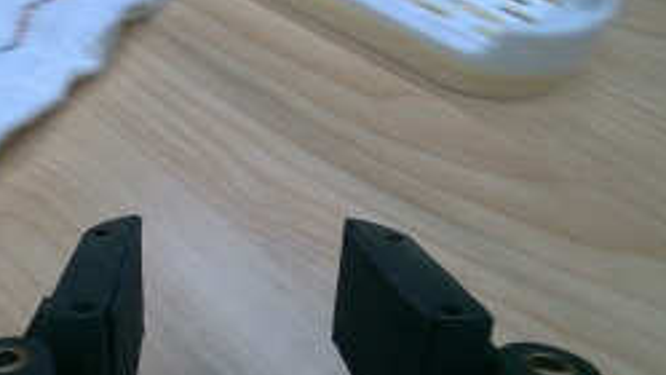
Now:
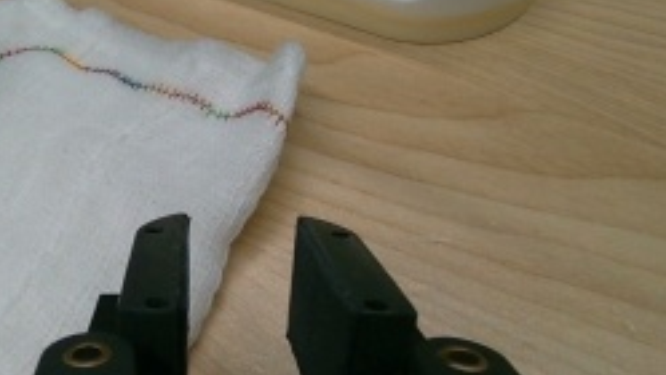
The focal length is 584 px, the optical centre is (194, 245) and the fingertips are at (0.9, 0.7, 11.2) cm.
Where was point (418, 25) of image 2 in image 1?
[472, 78]
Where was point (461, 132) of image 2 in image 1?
[506, 189]
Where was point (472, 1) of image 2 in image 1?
[526, 65]
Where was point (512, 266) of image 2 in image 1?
[551, 325]
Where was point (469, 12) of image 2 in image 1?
[521, 75]
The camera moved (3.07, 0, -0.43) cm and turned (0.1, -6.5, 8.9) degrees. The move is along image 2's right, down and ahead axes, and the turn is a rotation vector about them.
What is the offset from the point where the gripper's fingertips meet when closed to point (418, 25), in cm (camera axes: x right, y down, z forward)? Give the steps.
In image 1: (472, 78)
Lens distortion: small
With the camera's turn undone = (472, 78) rotated by (-0.1, 6.5, -8.9) degrees = (526, 20)
Parallax in x = 526 - 418 = 108 px
Pixels from centre = 526 - 194 = 332 px
Depth = (focal length * move right - pixels from centre * move ahead) / parallax = (584 * 3.07 - 332 * (-0.43)) / 108 = (1792.88 - (-142.76)) / 108 = 1935.64 / 108 = 17.9 cm
Right of the camera = (x - centre x) * depth / focal length = (418 - 194) * 17.9 / 584 = 6.9 cm
Down from the camera = (y - centre y) * depth / focal length = (25 - 245) * 17.9 / 584 = -6.7 cm
Offset = (right, down, depth) - fingertips = (6.9, -6.7, 17.9) - (0.9, 0.7, 11.2) = (6.0, -7.4, 6.7) cm
Between the fingers? no
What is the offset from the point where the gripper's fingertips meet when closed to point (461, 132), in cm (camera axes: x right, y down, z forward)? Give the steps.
In image 1: (506, 189)
Lens distortion: small
With the camera's turn undone = (506, 189) rotated by (-0.1, 6.5, -8.9) degrees = (583, 130)
Parallax in x = 583 - 461 = 122 px
Pixels from centre = 583 - 194 = 389 px
Depth = (focal length * move right - pixels from centre * move ahead) / parallax = (584 * 3.07 - 389 * (-0.43)) / 122 = (1792.88 - (-167.27)) / 122 = 1960.15 / 122 = 16.1 cm
Right of the camera = (x - centre x) * depth / focal length = (461 - 194) * 16.1 / 584 = 7.4 cm
Down from the camera = (y - centre y) * depth / focal length = (132 - 245) * 16.1 / 584 = -3.1 cm
Offset = (right, down, depth) - fingertips = (7.4, -3.1, 16.1) - (0.9, 0.7, 11.2) = (6.5, -3.8, 4.9) cm
Between the fingers? no
